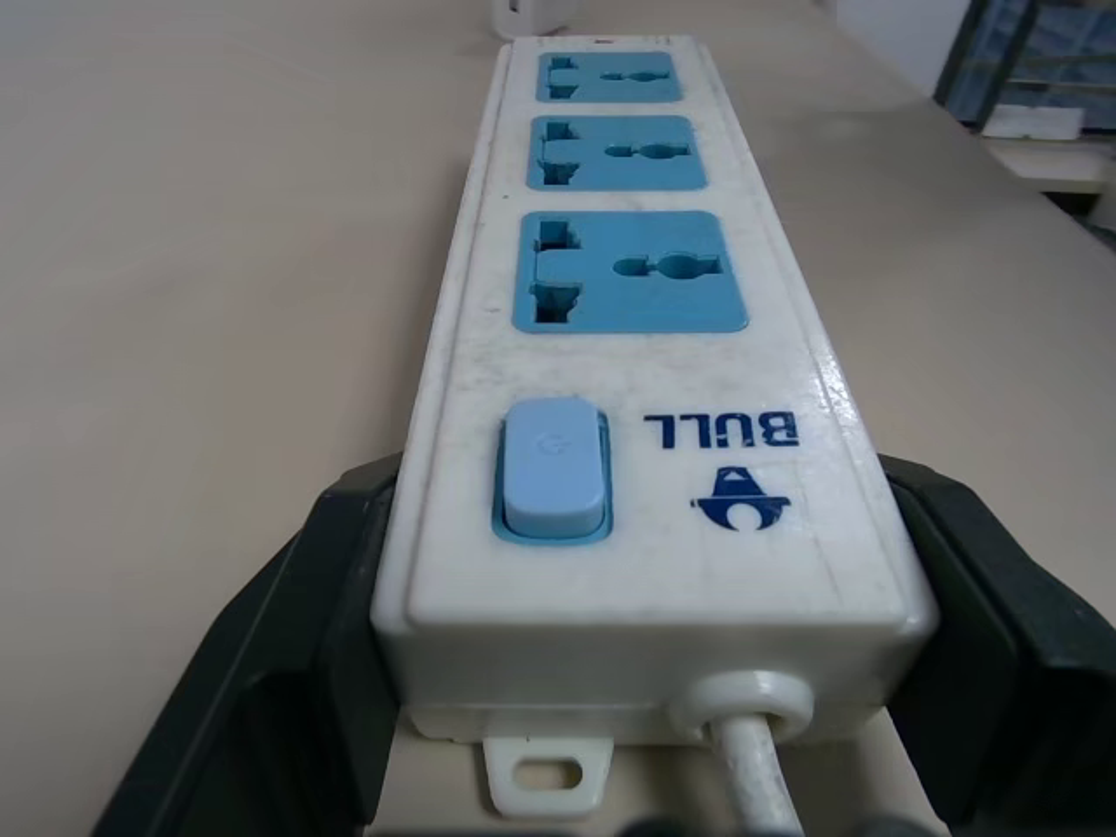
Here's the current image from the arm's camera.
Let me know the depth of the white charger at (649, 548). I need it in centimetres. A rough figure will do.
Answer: Looks like 7cm.
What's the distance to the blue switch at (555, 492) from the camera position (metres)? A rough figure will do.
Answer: It's about 0.07m away.
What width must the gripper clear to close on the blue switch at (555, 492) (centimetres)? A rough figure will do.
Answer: The blue switch at (555, 492): about 1cm.
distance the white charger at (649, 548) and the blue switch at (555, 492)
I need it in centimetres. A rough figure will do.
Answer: I get 1cm.
